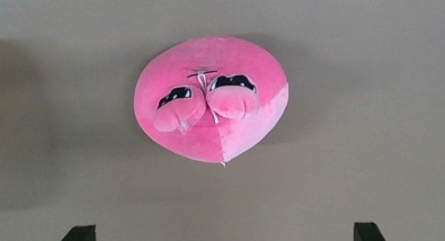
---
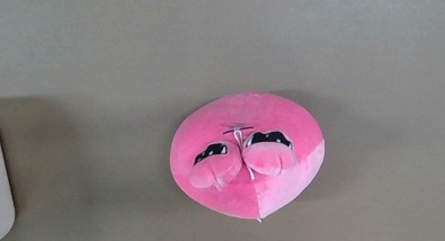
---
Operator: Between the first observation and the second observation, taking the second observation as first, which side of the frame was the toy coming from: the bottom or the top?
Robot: The bottom
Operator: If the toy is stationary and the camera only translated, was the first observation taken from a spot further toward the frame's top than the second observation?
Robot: No
